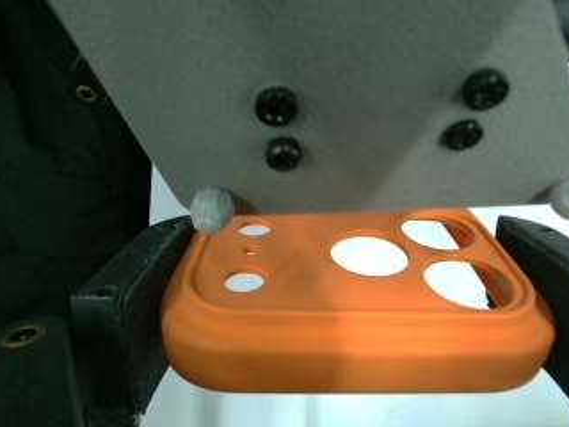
Weighing pixel (96, 356) against pixel (537, 217) for camera distance, the nearer is pixel (96, 356).
Between pixel (127, 205) and pixel (457, 369), the more distant from the lens is pixel (127, 205).
From the lens, pixel (221, 301) is about 6.8 cm away.
The 3D distance between pixel (127, 205) and pixel (317, 287) comes to 25.3 cm.
Pixel (317, 287) lies at roughly 6.9 cm from the camera.
In camera coordinates, pixel (468, 226) has a depth of 8.8 cm.
